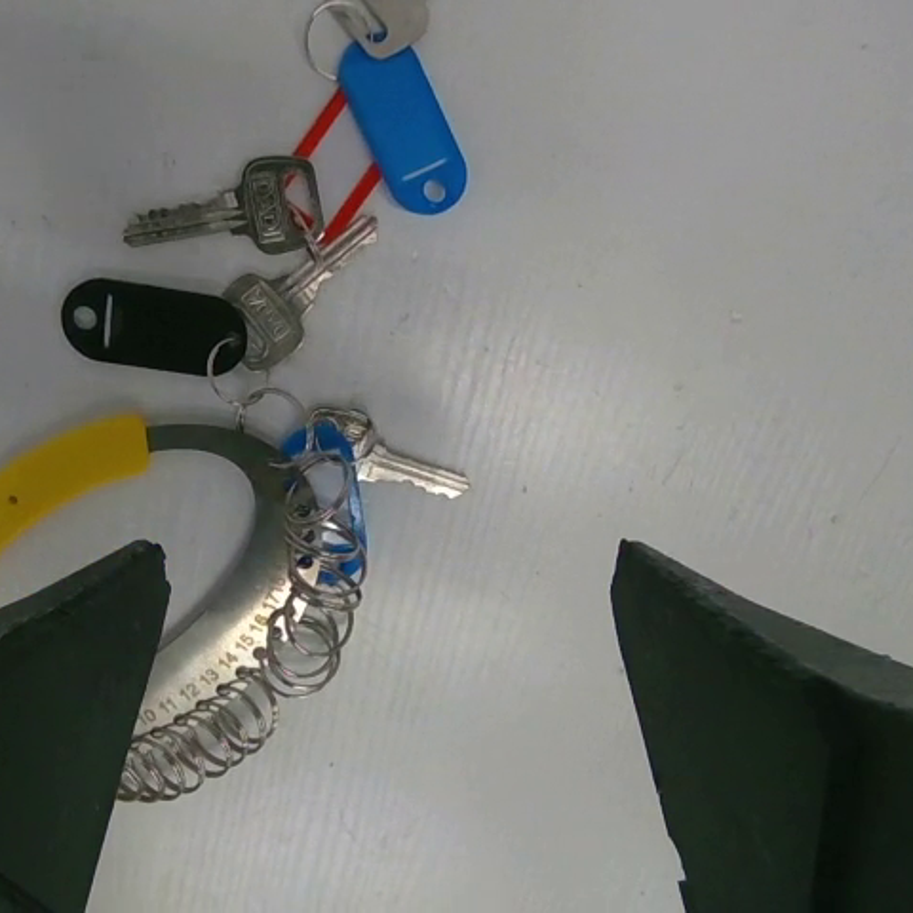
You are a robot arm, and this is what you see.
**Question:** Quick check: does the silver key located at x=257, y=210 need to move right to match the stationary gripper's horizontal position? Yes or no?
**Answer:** yes

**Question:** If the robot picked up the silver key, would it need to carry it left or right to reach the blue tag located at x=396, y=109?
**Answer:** right

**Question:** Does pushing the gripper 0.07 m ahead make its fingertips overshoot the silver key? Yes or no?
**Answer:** no

